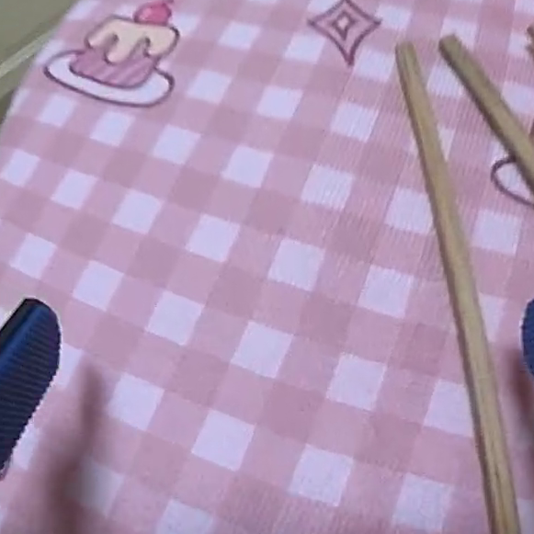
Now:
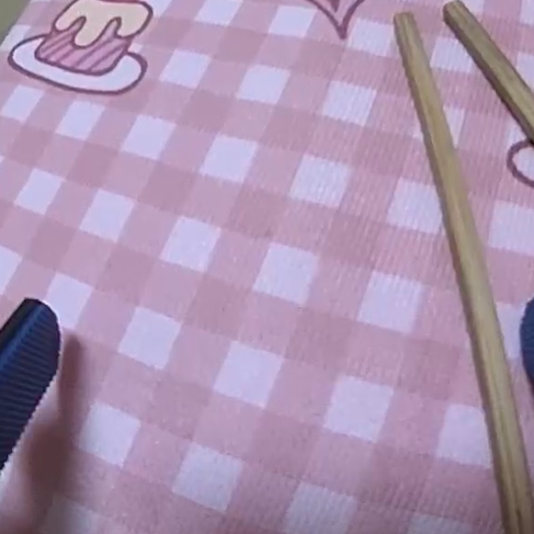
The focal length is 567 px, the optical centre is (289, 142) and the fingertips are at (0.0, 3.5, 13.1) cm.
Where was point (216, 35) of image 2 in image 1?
[237, 57]
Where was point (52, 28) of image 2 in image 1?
[86, 45]
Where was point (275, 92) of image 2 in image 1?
[288, 109]
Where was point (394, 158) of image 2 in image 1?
[392, 169]
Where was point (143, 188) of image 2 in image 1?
[170, 189]
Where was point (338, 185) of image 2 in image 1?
[343, 190]
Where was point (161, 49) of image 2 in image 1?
[187, 67]
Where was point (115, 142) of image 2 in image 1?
[145, 148]
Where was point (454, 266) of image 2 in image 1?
[442, 262]
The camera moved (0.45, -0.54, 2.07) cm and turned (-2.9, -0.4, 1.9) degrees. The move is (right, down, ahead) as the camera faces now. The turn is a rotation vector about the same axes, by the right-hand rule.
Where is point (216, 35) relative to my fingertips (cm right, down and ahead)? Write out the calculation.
Same point in image 1: (237, 57)
Lens distortion: small
Corrected for the turn = (237, 57) rotated by (2.9, 0.4, -1.9) degrees = (237, 29)
Parallax in x = 237 - 216 = 21 px
Pixels from centre = 237 - 289 = -52 px
Depth = (focal length · move right - pixels from centre · move ahead) / parallax = (567 · 0.45 - (-52) · 2.07) / 21 = (255.15 - (-107.64)) / 21 = 362.79 / 21 = 17.3 cm
Right of the camera = (x - centre x) · depth / focal length = (216 - 289) · 17.3 / 567 = -2.2 cm
Down from the camera = (y - centre y) · depth / focal length = (35 - 142) · 17.3 / 567 = -3.3 cm
From the fingertips = (right, down, depth) - fingertips = (-2.2, -3.3, 17.3) - (0.0, 3.5, 13.1) = (-2.2, -6.8, 4.2) cm
Between the fingers? no
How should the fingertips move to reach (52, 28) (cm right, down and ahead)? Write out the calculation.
Same point in image 1: (86, 45)
Lens distortion: too large to triangulate
Depth by eye ≈ 17.9 cm
Right of the camera ≈ -8.1 cm
Down from the camera ≈ -3.9 cm
From the fingertips = (right, down, depth) - fingertips = (-8.1, -3.9, 17.9) - (0.0, 3.5, 13.1) = (-8.1, -7.4, 4.8) cm
Between the fingers? no
